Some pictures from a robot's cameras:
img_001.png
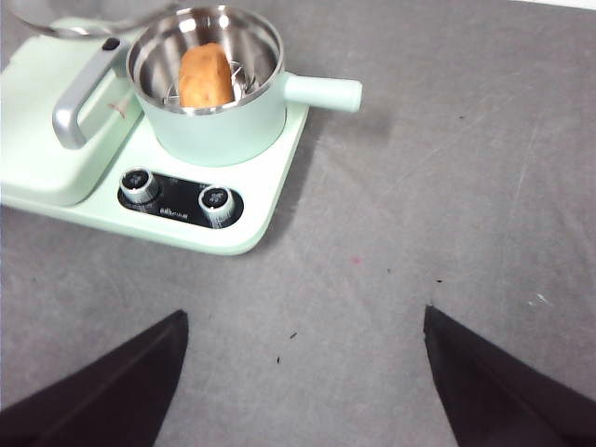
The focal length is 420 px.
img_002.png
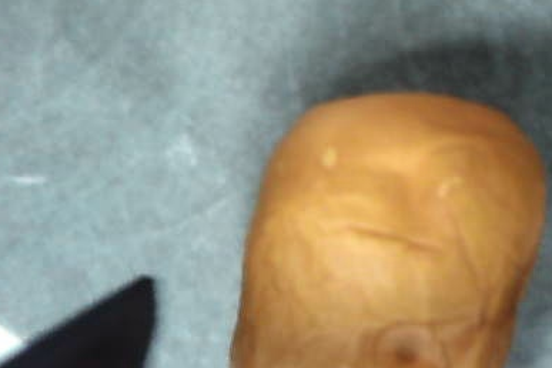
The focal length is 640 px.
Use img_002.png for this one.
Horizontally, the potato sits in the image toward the right.
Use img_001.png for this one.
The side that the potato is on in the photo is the left.
